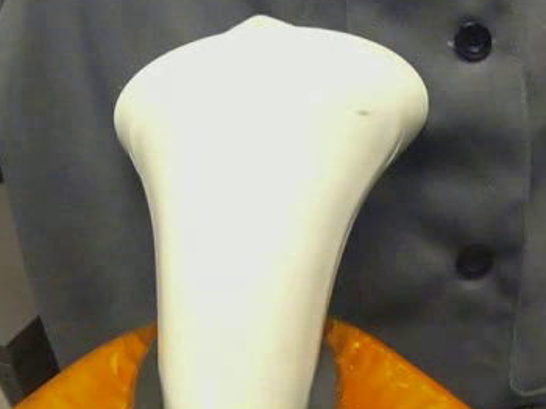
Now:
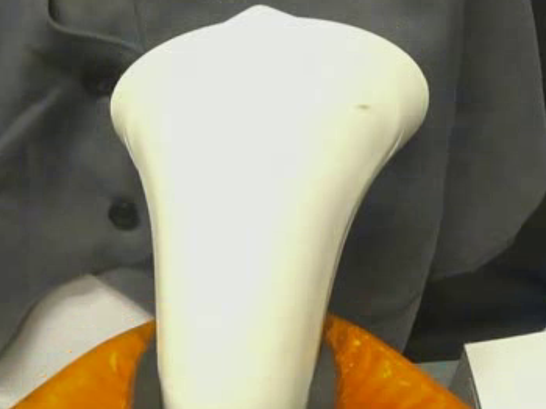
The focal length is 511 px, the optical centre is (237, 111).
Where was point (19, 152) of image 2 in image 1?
out of view
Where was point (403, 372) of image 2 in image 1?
on the gripper
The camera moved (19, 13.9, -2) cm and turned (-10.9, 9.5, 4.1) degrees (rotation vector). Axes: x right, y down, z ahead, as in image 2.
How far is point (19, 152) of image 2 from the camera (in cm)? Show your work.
Match in image 1: out of view, so can't triangulate
Depth: about 26.1 cm
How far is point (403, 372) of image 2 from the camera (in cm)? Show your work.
Match in image 1: it moves with the camera, so can't triangulate
Depth: about 10.0 cm
